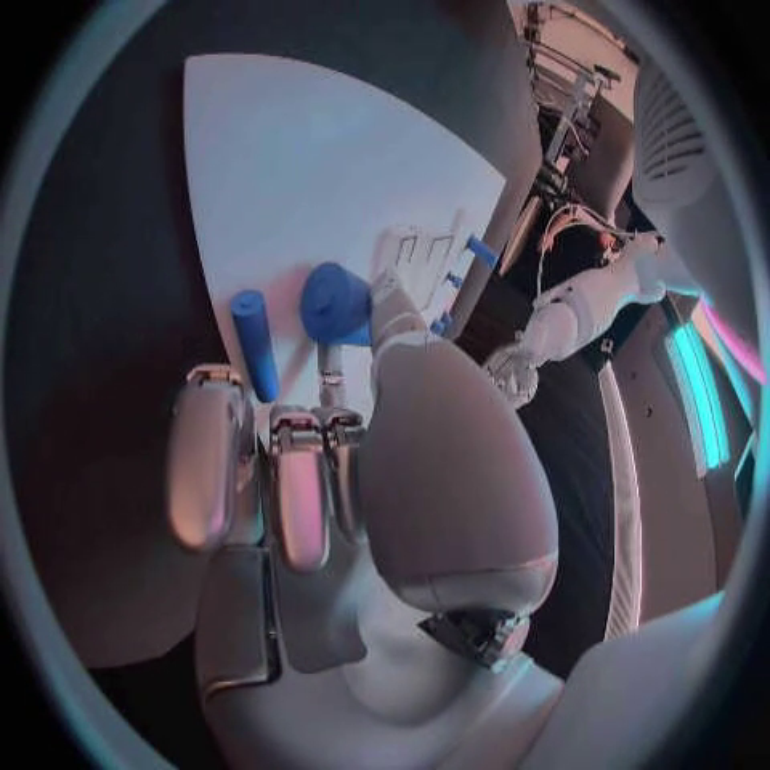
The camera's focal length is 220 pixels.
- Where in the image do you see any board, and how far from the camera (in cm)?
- (x=305, y=161), 7 cm
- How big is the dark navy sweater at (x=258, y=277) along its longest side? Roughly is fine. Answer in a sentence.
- This image doesn't seem to have a dark navy sweater in it.
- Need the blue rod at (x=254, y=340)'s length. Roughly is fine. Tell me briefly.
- 5 cm.
